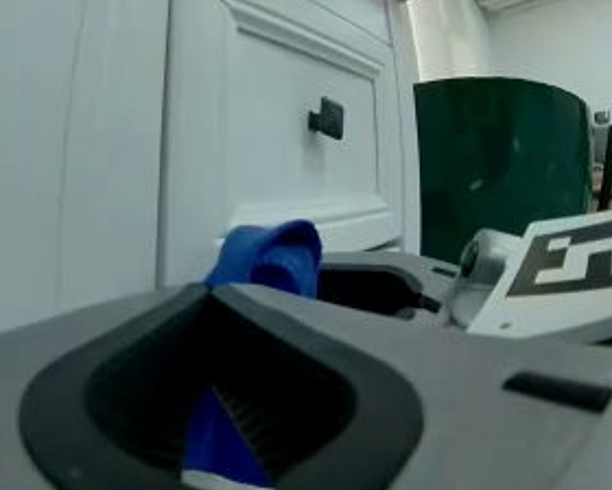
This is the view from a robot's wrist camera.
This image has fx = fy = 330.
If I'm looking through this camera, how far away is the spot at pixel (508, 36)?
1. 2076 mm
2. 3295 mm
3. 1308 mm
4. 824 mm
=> 2
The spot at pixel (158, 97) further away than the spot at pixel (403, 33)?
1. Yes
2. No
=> 2
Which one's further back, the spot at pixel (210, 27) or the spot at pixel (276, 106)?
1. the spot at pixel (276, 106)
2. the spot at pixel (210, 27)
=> 1
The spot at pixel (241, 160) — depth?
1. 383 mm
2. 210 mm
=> 2
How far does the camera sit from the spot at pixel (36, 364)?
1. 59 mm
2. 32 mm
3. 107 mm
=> 1
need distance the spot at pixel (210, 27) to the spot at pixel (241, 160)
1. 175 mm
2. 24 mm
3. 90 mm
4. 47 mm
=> 3
